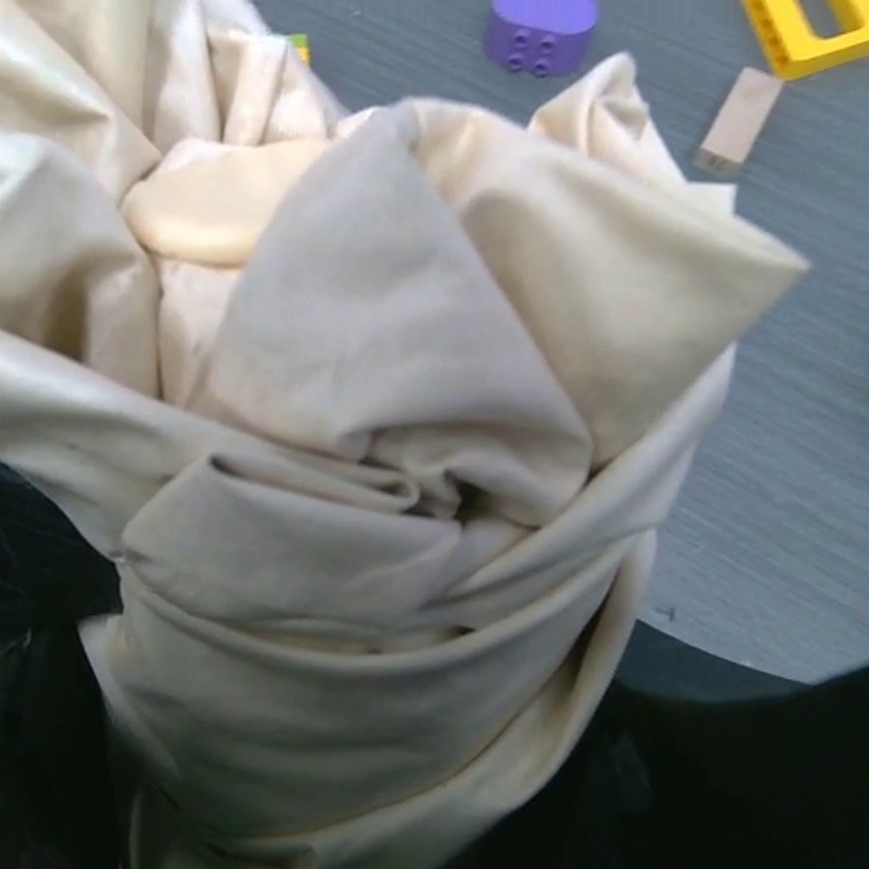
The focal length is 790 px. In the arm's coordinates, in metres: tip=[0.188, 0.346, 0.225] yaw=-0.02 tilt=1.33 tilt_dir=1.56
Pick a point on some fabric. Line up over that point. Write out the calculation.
Fabric: pixel (330, 339)
Going straight down, the gripper lands at: (304, 525)
Offset right in the picture ≈ 0.006 m
Offset up in the picture ≈ -0.017 m (as if seen from straight overhead; perspective puts the point's pixel above the landing spot)
Picture right, in the arm's axes = (cos(yaw), sin(yaw)) = (cos(-0.02), sin(-0.02)) = (1.000, -0.020)
Picture up, in the arm's axes = (-sin(yaw), cos(yaw)) = (0.020, 1.000)
Move = offset right * picture right + offset up * picture up = 0.006 * (1.000, -0.020) + (-0.017) * (0.020, 1.000) = (0.006, -0.017) m
New position = tip + move = (0.188, 0.346) + (0.006, -0.017) = (0.194, 0.329) m
Distance to move = sqrt(0.006^2 + (-0.017)^2) = 0.018 m
Lined up already (within 0.02 m)? 0.018 < 0.02, so yes
